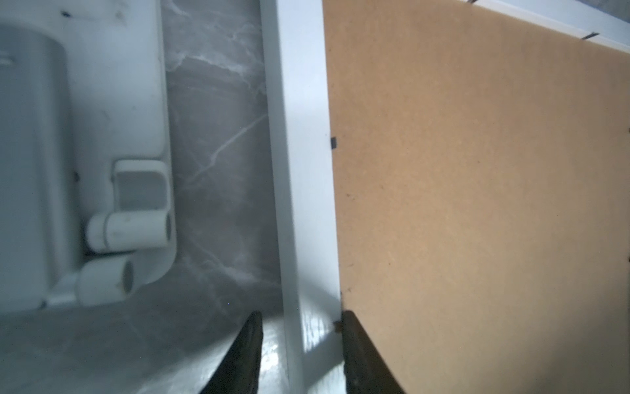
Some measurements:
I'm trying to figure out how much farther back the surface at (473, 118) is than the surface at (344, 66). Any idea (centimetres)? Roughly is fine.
3
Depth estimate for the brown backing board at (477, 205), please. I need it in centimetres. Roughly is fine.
14
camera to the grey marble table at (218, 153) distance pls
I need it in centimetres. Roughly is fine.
10
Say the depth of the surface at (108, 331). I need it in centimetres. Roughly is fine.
8
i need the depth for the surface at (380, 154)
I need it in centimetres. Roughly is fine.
11
